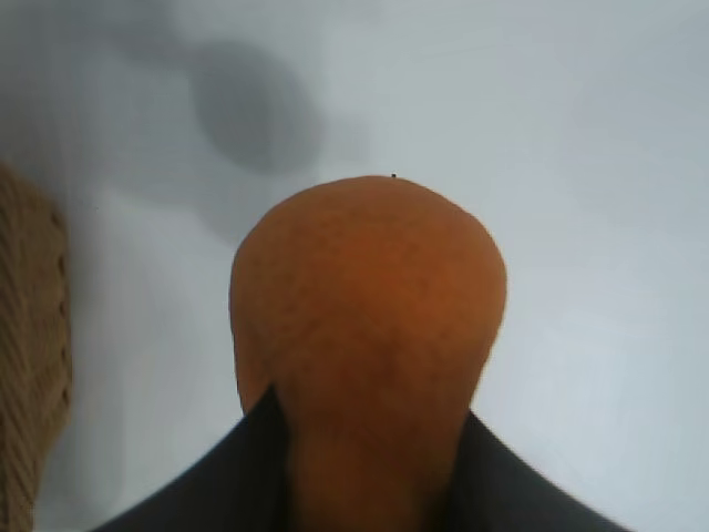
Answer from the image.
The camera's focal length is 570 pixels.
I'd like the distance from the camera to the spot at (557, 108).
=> About 26.8 cm.
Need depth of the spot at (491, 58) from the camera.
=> About 26.6 cm.
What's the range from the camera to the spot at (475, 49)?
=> About 26.6 cm.
